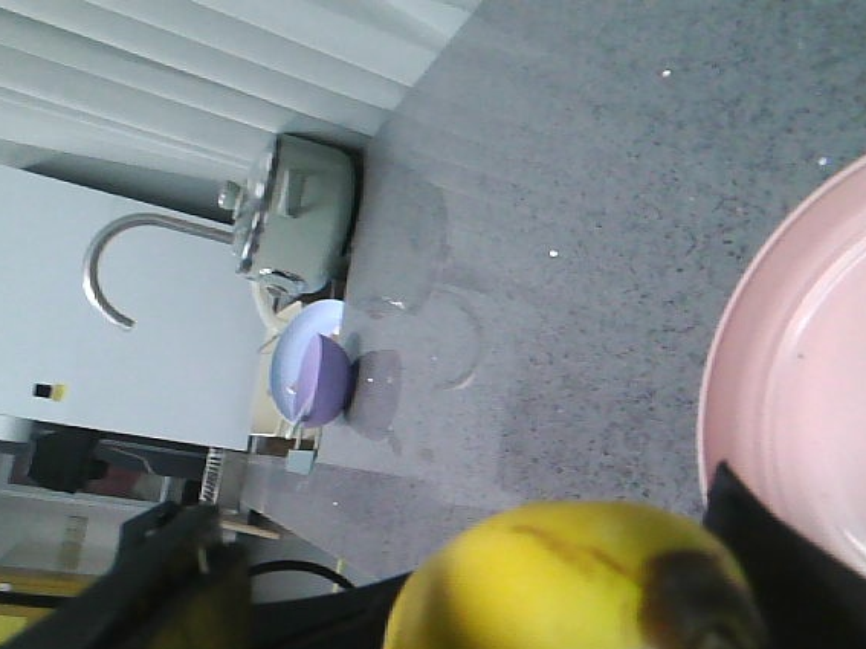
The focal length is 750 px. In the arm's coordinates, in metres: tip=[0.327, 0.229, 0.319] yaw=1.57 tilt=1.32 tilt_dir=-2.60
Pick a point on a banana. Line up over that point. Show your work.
Banana: at (568, 617)
Where the gripper would land: right of the picture
Offset right in the picture ≈ 0.031 m (as if seen from straight overhead; perspective puts the point's pixel left of the landing spot)
Offset up in the picture ≈ -0.018 m
Picture right, in the arm's axes = (cos(yaw), sin(yaw)) = (cos(1.57), sin(1.57)) = (0.001, 1.000)
Picture up, in the arm's axes = (-sin(yaw), cos(yaw)) = (-1.000, 0.001)
Move = offset right × picture right + offset up × picture up = 0.031 × (0.001, 1.000) + (-0.018) × (-1.000, 0.001) = (0.018, 0.031) m
Goal = tip + move = (0.327, 0.229) + (0.018, 0.031) = (0.345, 0.260) m
Length of the move = √(0.018² + 0.031²) = 0.036 m
Lined up before the move (within 0.02 m)? 0.036 ≥ 0.02, so no
